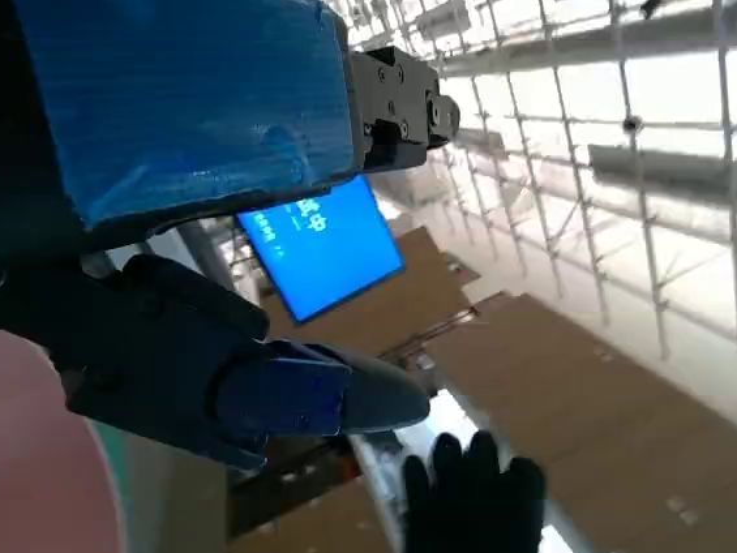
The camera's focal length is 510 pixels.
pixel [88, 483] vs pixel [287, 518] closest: Pixel [88, 483]
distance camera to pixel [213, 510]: 2.6 meters
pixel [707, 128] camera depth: 2.7 meters
